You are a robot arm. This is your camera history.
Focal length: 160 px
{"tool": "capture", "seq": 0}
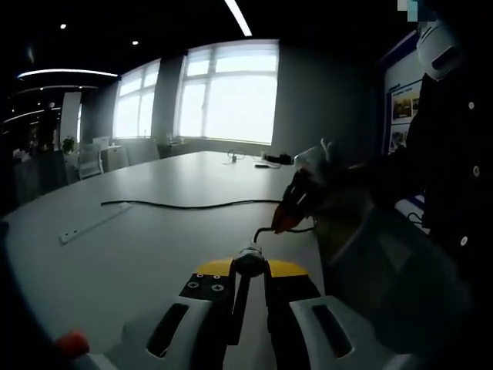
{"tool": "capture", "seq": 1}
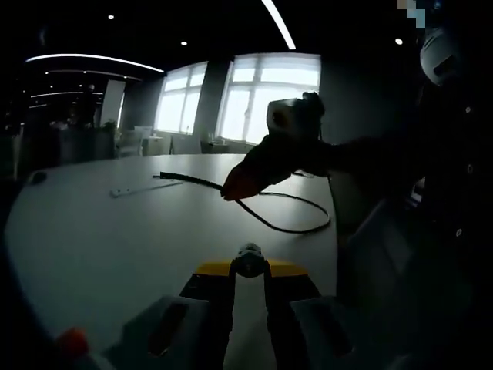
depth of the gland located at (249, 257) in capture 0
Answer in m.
0.11

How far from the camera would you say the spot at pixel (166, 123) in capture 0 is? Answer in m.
2.79

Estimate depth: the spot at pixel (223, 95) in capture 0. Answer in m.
2.42

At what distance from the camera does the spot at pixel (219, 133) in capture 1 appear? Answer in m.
3.20

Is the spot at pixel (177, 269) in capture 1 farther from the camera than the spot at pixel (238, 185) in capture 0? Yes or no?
No

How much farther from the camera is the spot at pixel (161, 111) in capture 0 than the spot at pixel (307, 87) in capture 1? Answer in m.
0.54

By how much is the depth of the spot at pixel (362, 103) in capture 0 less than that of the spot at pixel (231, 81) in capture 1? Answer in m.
1.19

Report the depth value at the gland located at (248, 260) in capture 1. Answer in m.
0.11

